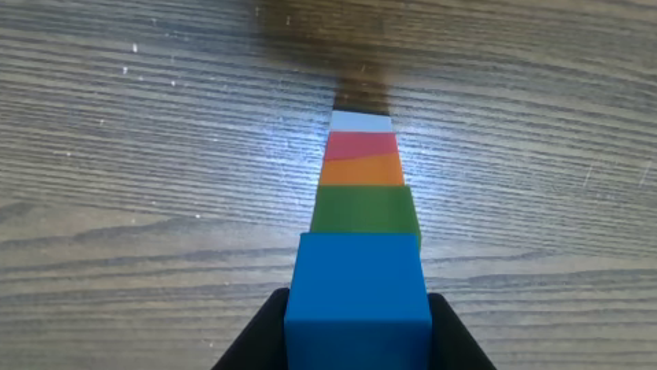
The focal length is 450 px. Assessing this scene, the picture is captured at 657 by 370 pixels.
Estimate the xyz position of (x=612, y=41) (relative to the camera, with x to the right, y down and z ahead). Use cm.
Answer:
(11.7, -5.9, 17.7)

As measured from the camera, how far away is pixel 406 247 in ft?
0.306

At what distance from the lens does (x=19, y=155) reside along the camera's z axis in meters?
0.216

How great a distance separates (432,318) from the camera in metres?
0.080

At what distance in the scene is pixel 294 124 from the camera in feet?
0.660

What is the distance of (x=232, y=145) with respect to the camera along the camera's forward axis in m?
0.207

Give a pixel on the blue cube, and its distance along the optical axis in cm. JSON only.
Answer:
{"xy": [355, 276], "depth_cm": 8.6}

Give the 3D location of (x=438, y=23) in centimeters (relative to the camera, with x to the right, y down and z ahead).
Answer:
(4.5, -6.5, 17.9)

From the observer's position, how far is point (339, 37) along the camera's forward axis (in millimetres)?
184

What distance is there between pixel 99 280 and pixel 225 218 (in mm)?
81

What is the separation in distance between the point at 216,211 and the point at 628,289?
0.709ft

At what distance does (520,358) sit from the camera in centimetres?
25.0

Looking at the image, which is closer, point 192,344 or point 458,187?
point 458,187

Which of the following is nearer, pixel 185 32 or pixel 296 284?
pixel 296 284

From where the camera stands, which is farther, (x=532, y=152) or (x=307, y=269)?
(x=532, y=152)

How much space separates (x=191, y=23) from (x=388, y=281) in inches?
5.84

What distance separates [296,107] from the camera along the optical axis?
0.198 metres

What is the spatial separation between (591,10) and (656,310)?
165mm
